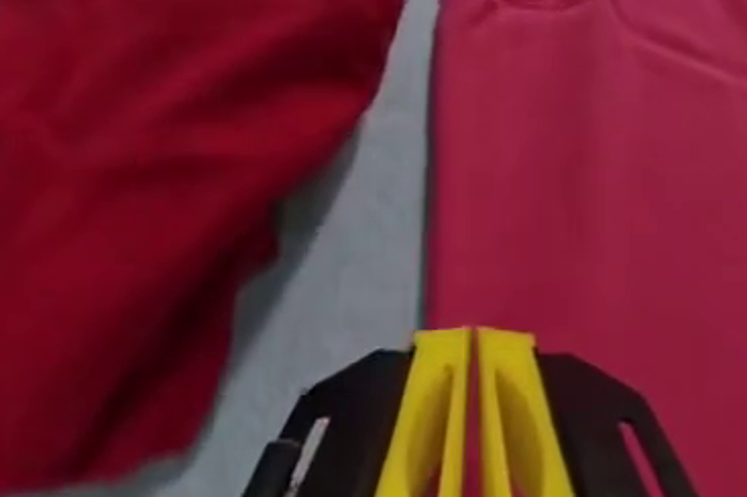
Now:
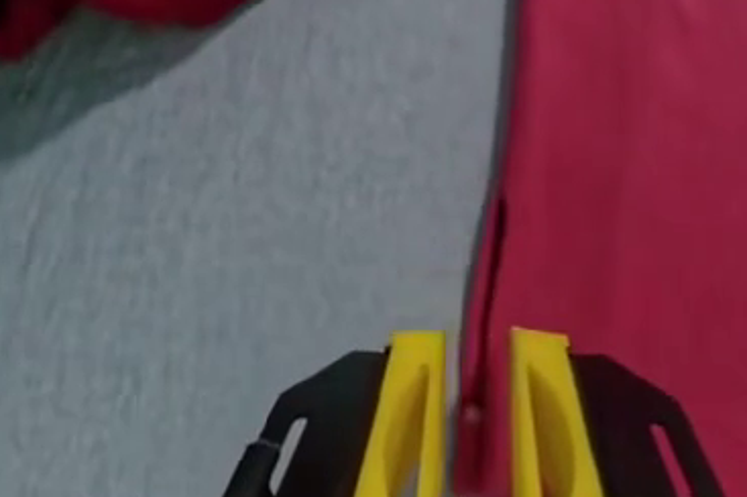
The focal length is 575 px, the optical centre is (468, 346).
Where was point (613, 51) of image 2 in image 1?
[537, 284]
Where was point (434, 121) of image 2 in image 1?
hidden
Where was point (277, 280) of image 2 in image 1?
out of view
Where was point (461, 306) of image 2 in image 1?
out of view
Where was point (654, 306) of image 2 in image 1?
out of view
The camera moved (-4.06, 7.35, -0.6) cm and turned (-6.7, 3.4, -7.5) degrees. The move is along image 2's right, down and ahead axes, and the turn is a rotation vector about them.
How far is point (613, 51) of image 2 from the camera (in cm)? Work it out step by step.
In image 1: (537, 284)
Lens distortion: too large to triangulate
Estimated depth ≈ 20.7 cm
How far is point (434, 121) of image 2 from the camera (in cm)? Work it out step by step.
In image 1: hidden, so can't triangulate
Estimated depth ≈ 18.4 cm
